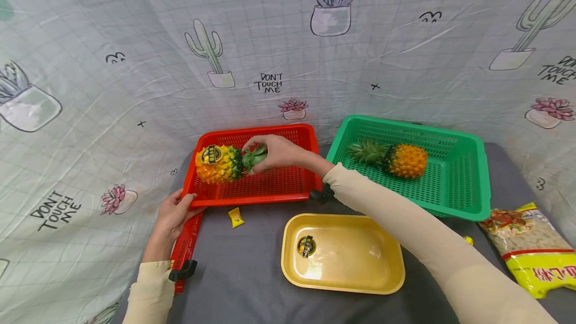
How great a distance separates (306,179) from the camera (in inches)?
24.76

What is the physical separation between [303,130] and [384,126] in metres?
0.242

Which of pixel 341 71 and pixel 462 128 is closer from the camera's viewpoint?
pixel 341 71

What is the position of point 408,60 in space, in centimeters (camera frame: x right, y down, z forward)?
(26.4, -25.5, 47.3)

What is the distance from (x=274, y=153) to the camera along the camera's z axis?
430 millimetres

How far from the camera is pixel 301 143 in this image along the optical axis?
2.129 feet

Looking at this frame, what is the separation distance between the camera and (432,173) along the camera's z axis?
23.54 inches

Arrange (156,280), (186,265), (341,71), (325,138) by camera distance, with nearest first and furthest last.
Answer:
(156,280) < (186,265) < (341,71) < (325,138)

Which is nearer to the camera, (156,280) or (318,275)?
(156,280)

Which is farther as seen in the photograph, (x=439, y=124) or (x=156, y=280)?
(x=439, y=124)

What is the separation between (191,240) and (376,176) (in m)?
0.540

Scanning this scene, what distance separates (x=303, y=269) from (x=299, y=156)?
298mm

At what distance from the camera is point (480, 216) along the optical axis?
0.419m

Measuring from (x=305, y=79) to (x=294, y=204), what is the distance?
1.184 ft

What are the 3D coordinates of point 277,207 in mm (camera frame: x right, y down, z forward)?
(-36, 132, 580)

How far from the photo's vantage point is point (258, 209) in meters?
0.581

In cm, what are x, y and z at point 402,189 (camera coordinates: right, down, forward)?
(31.0, 7.9, 58.3)

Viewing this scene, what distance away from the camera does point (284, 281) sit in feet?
1.548

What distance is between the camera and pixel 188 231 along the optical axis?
54.1 cm

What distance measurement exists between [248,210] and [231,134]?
0.870 ft

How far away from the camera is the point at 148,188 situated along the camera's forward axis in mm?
572

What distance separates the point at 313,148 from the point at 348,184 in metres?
0.241

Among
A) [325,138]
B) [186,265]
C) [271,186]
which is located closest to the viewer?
[186,265]
